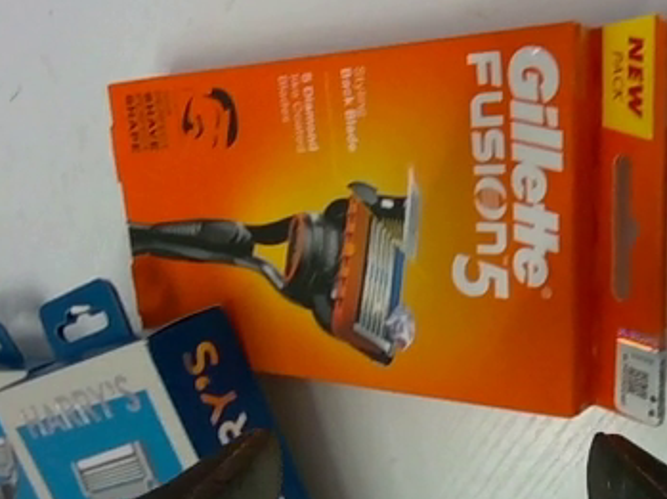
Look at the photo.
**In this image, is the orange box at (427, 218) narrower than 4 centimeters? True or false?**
False

